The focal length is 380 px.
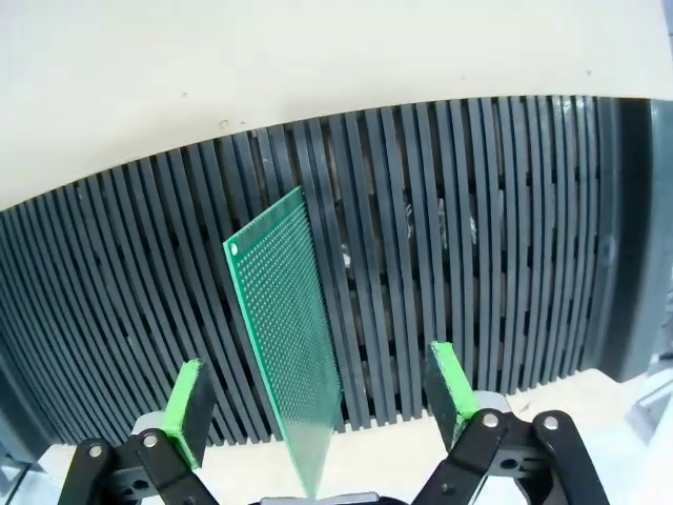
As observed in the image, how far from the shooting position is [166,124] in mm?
168

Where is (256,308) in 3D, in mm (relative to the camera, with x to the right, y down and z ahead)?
(-25, 14, 112)

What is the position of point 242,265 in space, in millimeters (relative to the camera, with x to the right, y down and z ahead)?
(-27, 1, 105)

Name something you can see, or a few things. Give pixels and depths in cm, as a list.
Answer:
- black ribbed rack [493,231]: 17.6 cm

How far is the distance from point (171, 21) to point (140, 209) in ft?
0.315

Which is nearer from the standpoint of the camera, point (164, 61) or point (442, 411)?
point (442, 411)

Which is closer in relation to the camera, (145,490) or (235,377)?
(145,490)

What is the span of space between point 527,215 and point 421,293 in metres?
0.068

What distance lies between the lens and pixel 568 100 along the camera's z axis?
15.6cm

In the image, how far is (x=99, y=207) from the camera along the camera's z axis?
0.160 metres

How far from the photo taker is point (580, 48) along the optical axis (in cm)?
16.1

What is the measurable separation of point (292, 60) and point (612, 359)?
10.08 inches

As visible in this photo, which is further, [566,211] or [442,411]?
[566,211]

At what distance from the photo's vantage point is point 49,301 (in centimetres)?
17.6

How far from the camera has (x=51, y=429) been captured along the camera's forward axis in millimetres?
209

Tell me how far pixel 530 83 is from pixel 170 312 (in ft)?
0.739

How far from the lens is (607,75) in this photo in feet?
0.543

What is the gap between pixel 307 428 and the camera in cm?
15.0
